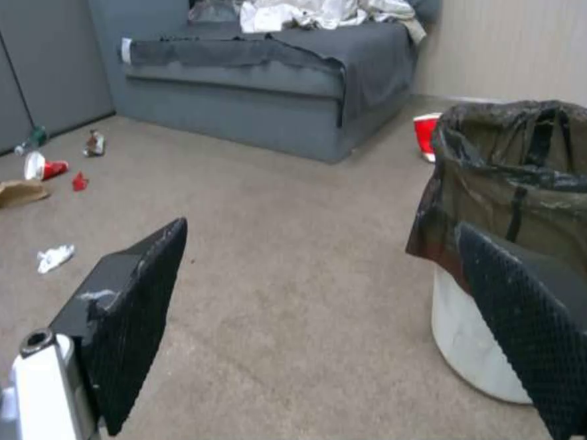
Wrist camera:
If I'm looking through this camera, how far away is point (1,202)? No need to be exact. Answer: Approximately 1013 millimetres
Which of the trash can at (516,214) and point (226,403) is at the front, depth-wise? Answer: The trash can at (516,214)
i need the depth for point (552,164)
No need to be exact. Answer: Approximately 510 millimetres
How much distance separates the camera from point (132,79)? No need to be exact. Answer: Approximately 1546 millimetres
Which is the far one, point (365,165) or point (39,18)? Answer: Point (39,18)
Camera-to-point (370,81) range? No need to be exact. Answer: Approximately 1051 millimetres
